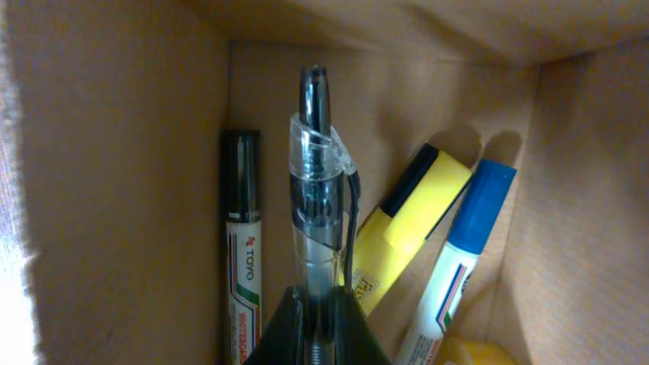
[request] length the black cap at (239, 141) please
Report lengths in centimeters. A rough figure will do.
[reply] 4 centimeters.
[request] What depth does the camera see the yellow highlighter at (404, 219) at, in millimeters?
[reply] 134 millimeters.
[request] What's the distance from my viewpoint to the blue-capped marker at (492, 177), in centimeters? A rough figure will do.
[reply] 13 centimeters.
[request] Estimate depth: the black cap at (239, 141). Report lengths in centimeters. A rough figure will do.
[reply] 13 centimeters.
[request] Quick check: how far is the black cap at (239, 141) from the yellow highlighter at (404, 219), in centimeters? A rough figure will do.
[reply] 7 centimeters.
